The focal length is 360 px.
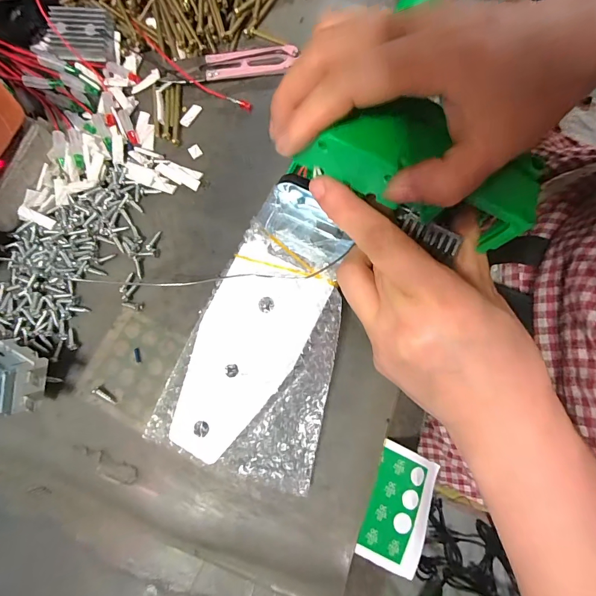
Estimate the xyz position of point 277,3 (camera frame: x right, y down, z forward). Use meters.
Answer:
(-0.016, -0.233, 0.285)

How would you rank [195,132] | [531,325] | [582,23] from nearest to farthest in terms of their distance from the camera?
[582,23] → [531,325] → [195,132]

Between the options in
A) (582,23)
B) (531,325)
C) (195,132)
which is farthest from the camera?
(195,132)

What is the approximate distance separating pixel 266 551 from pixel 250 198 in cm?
21.3

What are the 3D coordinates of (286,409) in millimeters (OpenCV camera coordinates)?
(-6, 60, 195)

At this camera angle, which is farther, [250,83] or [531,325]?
[250,83]

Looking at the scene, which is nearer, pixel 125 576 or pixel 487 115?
pixel 487 115

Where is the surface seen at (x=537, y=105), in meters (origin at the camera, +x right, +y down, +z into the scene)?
(0.096, -0.077, 0.144)

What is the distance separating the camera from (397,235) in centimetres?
15.9

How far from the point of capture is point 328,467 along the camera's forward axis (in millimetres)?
203

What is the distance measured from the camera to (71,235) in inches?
9.41

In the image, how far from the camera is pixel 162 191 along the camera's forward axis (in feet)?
0.81

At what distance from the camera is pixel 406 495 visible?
8.10 inches

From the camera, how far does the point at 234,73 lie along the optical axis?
26.2cm

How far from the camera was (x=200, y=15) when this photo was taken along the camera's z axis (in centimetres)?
27.1

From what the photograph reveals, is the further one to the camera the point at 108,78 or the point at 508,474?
the point at 108,78

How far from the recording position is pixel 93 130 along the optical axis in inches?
10.08

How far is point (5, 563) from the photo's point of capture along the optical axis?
0.658 feet

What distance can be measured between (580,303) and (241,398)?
0.604 ft

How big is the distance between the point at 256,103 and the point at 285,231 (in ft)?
0.40

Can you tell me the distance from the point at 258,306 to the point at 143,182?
12.6 centimetres

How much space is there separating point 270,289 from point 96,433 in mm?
135

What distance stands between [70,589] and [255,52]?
0.36 m
